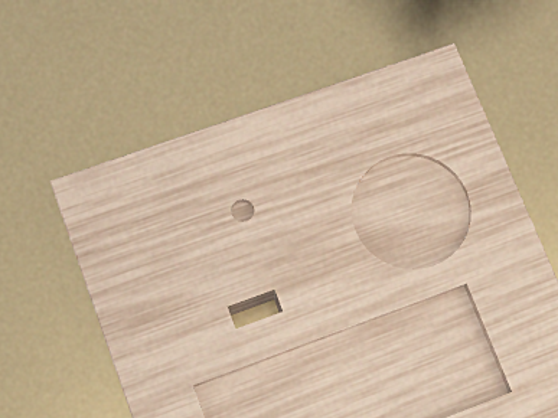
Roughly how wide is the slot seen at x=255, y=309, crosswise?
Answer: About 0.9 centimeters
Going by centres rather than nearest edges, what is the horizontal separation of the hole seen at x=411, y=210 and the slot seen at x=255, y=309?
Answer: About 6.7 centimeters
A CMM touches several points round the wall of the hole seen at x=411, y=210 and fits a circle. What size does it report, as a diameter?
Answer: About 4.4 centimeters
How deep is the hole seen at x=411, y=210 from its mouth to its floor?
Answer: About 0.3 centimeters
